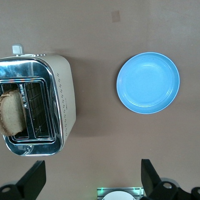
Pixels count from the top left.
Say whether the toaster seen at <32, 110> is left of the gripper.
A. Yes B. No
A
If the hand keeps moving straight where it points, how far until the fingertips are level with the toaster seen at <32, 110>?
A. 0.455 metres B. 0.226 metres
B
